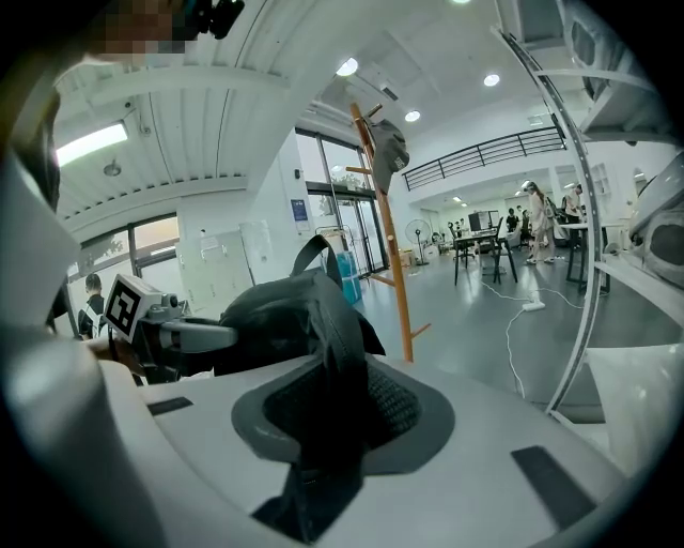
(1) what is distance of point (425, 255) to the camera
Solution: Its depth is about 4.97 meters.
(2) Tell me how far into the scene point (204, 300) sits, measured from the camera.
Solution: It's roughly 1.71 meters from the lens.
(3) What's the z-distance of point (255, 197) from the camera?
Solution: Around 2.52 meters.
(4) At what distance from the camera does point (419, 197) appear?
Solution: It's 5.42 meters away.
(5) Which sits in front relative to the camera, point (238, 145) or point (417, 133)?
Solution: Point (238, 145) is nearer the lens.
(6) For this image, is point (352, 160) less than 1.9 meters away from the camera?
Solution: Nope
